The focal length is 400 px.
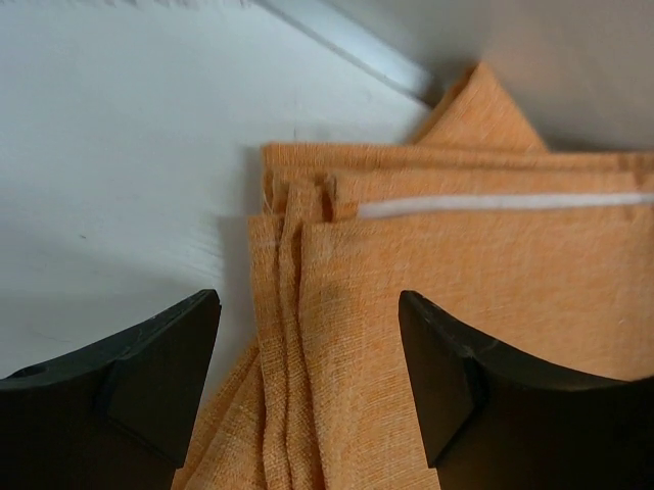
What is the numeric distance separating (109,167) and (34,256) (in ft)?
0.145

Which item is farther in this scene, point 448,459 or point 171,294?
point 171,294

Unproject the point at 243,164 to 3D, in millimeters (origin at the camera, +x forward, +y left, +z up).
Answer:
(186, 40, 40)

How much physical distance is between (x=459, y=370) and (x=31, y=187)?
16.4cm

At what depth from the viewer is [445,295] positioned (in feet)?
0.698

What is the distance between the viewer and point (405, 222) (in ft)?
0.646

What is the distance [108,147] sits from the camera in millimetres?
162

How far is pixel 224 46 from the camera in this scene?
183 mm

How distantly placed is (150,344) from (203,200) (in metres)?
0.100

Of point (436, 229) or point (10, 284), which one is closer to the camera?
point (10, 284)

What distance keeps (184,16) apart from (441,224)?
0.156m

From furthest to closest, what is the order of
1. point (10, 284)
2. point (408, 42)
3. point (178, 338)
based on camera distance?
point (408, 42) → point (10, 284) → point (178, 338)

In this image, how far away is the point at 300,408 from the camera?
0.530 ft

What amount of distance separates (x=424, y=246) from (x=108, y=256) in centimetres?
14.5

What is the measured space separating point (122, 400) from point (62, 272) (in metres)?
0.103

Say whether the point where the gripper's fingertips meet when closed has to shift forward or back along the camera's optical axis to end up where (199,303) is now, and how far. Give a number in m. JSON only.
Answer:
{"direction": "back", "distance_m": 0.027}

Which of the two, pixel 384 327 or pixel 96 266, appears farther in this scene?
pixel 384 327

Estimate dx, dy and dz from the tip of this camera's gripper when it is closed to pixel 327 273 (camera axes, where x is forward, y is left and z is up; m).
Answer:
(0.018, -0.005, 0.007)

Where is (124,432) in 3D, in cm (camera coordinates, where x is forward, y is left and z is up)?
(7.7, 4.0, -3.5)

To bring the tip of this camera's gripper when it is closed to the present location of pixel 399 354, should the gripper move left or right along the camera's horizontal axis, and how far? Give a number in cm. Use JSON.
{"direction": "right", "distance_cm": 4.1}

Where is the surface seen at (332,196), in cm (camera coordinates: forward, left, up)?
(17.1, -0.1, 2.3)

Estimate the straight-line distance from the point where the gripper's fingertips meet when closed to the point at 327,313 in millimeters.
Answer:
21

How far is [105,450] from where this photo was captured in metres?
0.071

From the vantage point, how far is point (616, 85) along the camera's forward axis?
0.714 feet

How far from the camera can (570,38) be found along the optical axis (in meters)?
0.197

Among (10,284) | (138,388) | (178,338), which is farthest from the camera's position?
(10,284)

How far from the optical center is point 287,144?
17.4cm
